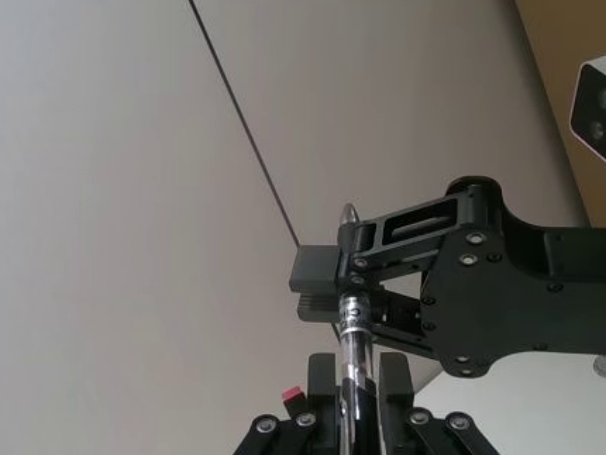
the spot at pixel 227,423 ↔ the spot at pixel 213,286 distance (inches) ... 4.5
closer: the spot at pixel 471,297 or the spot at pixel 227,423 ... spot at pixel 471,297
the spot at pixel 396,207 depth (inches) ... 23.5
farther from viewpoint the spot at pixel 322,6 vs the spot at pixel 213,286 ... spot at pixel 322,6
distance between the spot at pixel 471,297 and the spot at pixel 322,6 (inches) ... 18.2
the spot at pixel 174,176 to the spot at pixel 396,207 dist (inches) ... 9.7
